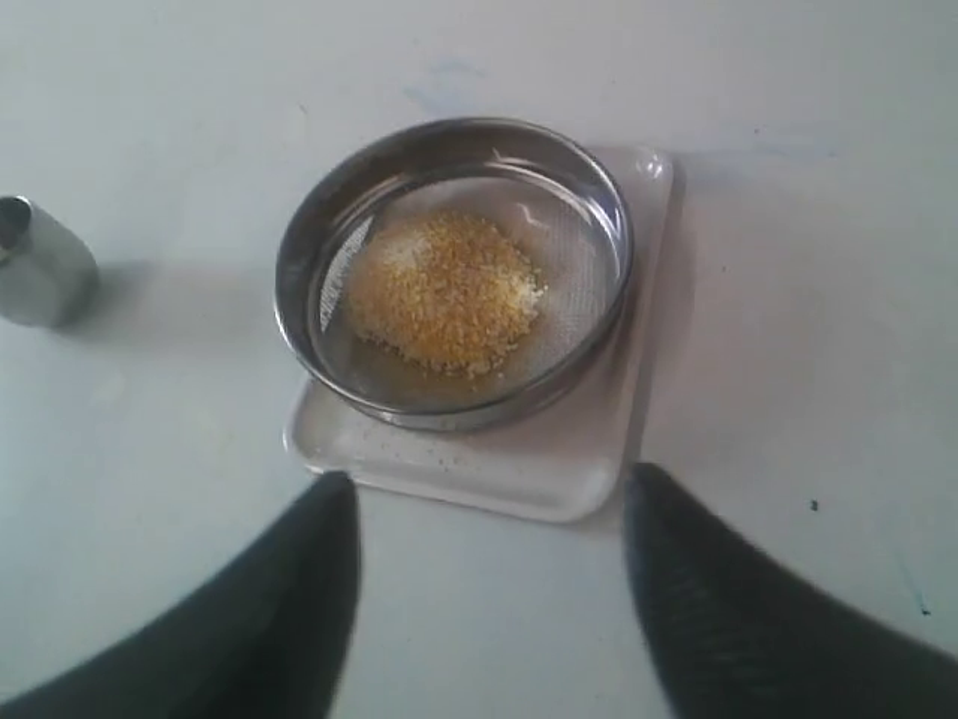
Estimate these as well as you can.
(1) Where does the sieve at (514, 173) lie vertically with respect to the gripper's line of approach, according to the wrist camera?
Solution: 0.3cm up.
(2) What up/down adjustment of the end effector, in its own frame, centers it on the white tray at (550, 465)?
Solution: 12.7cm down.
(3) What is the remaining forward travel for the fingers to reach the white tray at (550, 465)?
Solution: About 23.5cm.
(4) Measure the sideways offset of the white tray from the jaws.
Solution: 3.9cm to the right.
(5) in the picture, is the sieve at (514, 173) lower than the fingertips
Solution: No.
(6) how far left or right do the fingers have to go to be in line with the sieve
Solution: 2.6cm to the right.
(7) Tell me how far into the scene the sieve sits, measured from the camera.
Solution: About 47.3cm.
